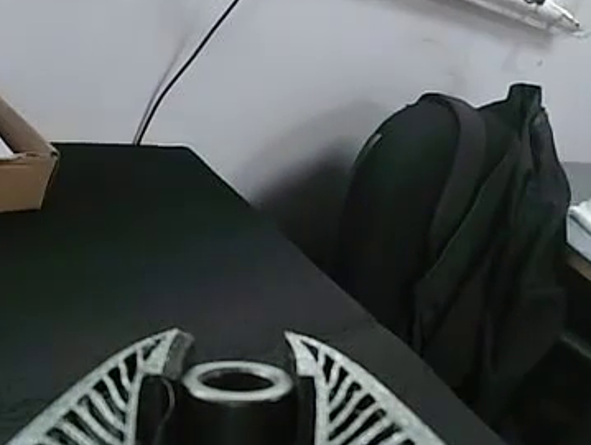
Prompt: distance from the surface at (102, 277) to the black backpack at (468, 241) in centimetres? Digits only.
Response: 58.9

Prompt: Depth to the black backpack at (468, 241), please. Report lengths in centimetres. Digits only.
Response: 100.8

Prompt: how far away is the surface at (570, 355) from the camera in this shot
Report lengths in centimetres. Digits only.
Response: 115.9

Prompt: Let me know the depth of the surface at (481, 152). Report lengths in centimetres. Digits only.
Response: 98.0

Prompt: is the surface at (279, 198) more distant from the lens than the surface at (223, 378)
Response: yes

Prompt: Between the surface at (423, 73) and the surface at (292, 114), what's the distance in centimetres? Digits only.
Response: 25.7

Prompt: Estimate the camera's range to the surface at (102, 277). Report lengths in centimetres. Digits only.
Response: 55.5

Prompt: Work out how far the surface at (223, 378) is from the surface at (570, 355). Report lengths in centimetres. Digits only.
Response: 113.4

